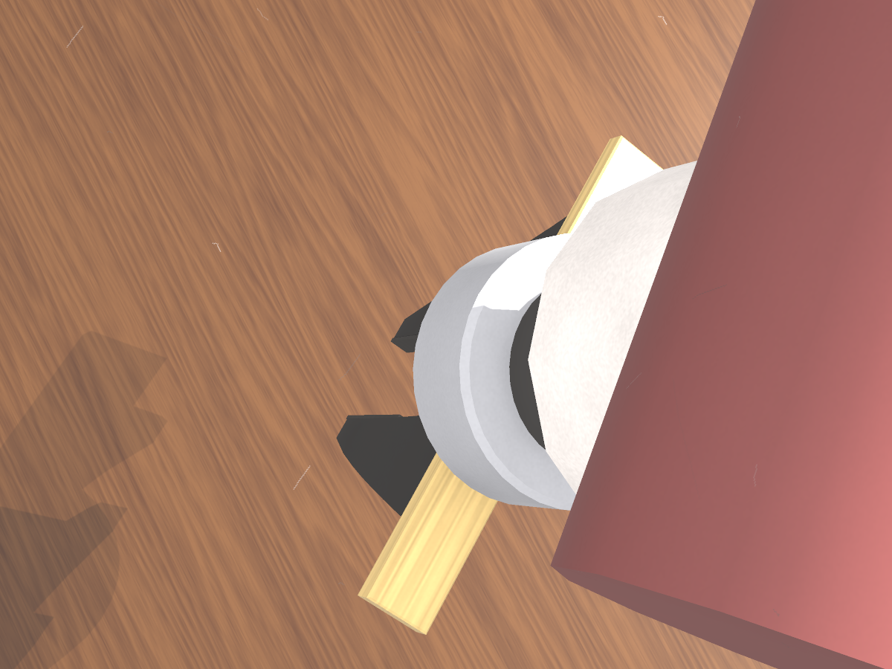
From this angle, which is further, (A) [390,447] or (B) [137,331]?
(B) [137,331]

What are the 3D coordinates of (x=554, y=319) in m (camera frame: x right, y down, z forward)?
(0.019, -0.003, 0.268)

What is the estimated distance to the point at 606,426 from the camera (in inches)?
8.69

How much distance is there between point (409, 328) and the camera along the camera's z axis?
1.385 feet

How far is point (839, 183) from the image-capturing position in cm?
19.4

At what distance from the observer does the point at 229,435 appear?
520mm

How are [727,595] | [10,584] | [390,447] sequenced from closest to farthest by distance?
[727,595], [390,447], [10,584]

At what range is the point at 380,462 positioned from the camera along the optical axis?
0.380m

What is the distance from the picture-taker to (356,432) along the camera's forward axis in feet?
1.340

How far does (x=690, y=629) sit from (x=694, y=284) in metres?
0.065

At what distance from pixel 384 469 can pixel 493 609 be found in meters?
0.150

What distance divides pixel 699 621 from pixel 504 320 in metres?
0.114

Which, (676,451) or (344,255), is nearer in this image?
(676,451)

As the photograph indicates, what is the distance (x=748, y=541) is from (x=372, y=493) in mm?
340

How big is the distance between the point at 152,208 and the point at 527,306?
24.7 centimetres

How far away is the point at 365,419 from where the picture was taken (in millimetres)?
408

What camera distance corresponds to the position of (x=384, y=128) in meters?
0.539

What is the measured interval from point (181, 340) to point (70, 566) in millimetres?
84

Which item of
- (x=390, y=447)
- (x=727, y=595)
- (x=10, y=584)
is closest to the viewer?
(x=727, y=595)

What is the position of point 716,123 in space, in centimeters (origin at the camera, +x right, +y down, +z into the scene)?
(4.0, -3.1, 22.9)

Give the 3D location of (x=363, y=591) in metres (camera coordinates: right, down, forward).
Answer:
(-0.018, 0.055, 0.332)

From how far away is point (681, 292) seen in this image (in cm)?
21.2
